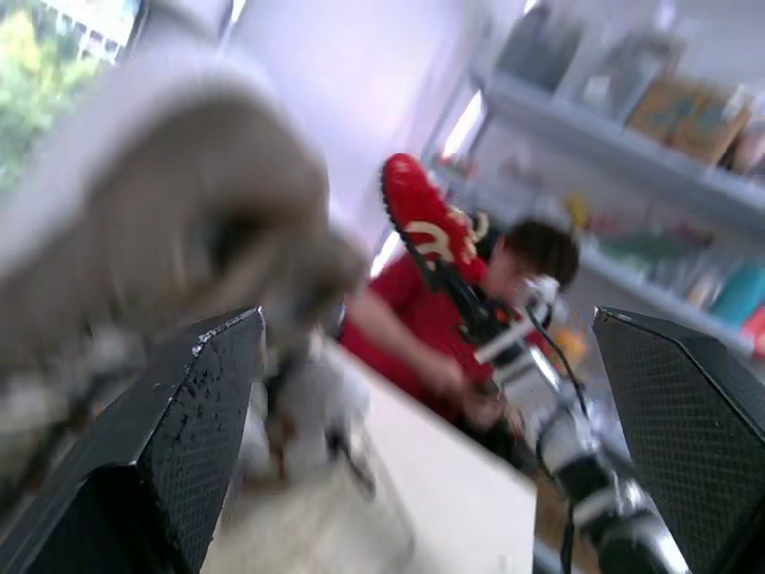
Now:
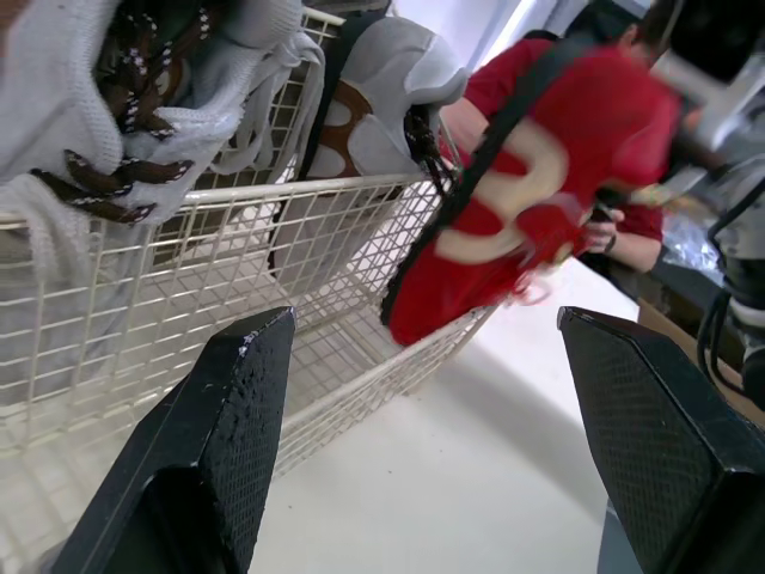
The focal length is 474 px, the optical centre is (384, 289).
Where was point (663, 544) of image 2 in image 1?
on the gripper
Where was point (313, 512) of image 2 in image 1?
out of view
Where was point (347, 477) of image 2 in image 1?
out of view
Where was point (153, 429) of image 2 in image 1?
on the gripper
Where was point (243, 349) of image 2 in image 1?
on the gripper
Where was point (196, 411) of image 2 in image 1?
on the gripper
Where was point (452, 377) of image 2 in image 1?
out of view
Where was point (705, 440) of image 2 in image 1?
on the gripper
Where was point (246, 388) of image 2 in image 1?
on the gripper
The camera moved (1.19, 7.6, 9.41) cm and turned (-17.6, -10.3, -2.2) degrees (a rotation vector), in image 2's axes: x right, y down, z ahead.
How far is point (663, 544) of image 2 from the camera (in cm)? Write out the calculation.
In image 1: it moves with the camera, so can't triangulate
Depth by eye ≈ 6.5 cm
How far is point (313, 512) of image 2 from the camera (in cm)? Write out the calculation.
In image 1: out of view, so can't triangulate
Depth by eye ≈ 23.2 cm
